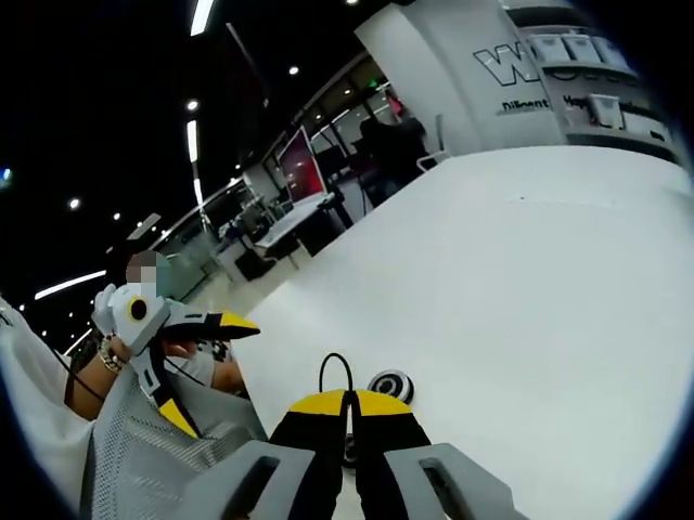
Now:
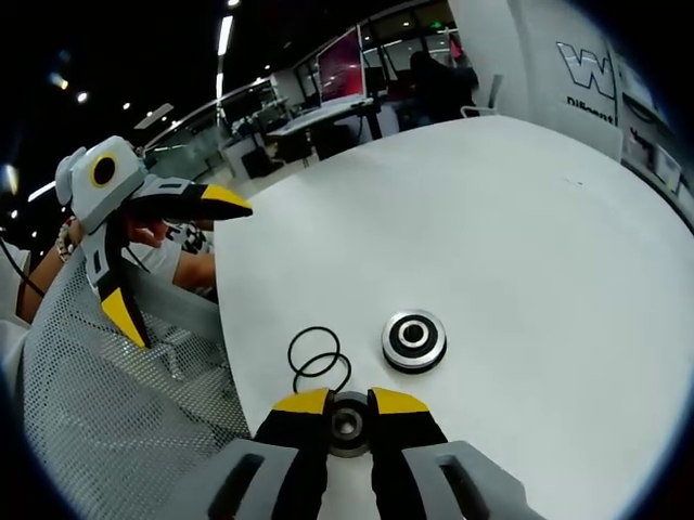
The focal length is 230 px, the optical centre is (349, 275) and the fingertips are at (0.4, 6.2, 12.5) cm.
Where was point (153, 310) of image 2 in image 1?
[199, 409]
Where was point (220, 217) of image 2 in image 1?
[237, 336]
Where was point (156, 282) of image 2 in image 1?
[198, 387]
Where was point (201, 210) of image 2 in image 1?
[221, 333]
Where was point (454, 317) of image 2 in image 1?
[421, 365]
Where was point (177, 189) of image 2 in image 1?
[199, 318]
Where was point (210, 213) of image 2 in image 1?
[229, 335]
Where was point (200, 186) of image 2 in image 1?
[217, 315]
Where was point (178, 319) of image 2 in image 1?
[221, 414]
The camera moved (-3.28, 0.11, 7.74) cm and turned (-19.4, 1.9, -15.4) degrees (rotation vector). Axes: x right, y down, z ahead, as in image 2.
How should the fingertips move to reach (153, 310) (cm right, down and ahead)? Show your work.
Same point in image 1: (199, 409)
Lens distortion: too large to triangulate
Estimated depth ≈ 17.5 cm
Right of the camera ≈ -20.8 cm
Down from the camera ≈ 3.7 cm
From the fingertips = (right, down, depth) − fingertips = (-20.8, 3.7, 17.5) − (0.4, 6.2, 12.5) = (-21.2, -2.5, 5.0) cm
Between the fingers? no
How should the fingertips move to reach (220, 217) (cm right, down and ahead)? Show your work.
Same point in image 1: (237, 336)
Lens distortion: too large to triangulate
Estimated depth ≈ 16.6 cm
Right of the camera ≈ -10.8 cm
Down from the camera ≈ -4.8 cm
From the fingertips = (right, down, depth) − fingertips = (-10.8, -4.8, 16.6) − (0.4, 6.2, 12.5) = (-11.2, -11.0, 4.1) cm
Between the fingers? no
